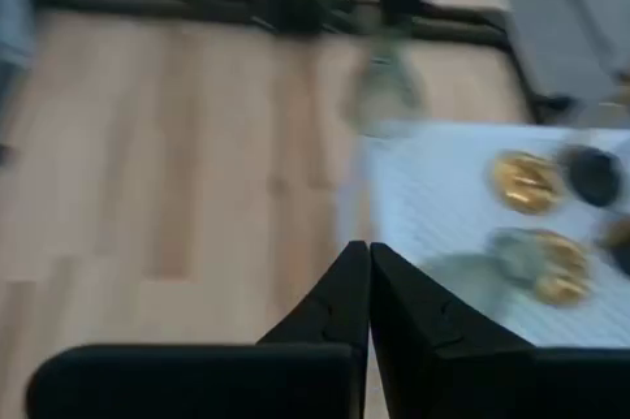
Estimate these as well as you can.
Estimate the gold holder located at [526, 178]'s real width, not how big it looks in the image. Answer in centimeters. 6.7 centimeters
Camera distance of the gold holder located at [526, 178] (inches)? 15.1 inches
